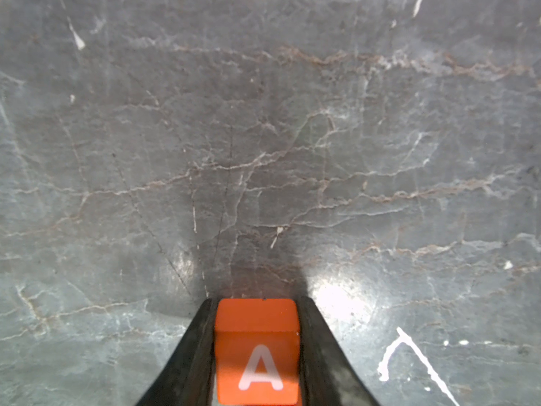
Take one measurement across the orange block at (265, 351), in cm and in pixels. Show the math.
Physical size: about 2.7 cm
Edges: (214, 351), (299, 351)
Size in pixels = 299 - 214 = 85 px
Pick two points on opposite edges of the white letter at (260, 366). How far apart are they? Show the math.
Physical size: about 1.2 cm
Edges: (260, 344), (260, 381)
Size in pixels = 381 - 344 = 37 px
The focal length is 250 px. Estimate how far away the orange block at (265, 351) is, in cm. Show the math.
Depth = focal length * physical size / size in pixels = 250 * 2.7 / 85 = 7.9 cm
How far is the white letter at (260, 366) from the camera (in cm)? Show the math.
Depth = focal length * physical size / size in pixels = 250 * 1.2 / 37 = 8.1 cm
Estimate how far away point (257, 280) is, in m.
0.094
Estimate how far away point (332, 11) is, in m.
0.074
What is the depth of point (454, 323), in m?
0.098
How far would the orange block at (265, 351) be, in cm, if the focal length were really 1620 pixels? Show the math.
Depth = focal length * physical size / size in pixels = 1620 * 2.7 / 85 = 51.5 cm
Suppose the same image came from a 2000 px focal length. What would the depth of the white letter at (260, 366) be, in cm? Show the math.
Depth = focal length * physical size / size in pixels = 2000 * 1.2 / 37 = 64.9 cm
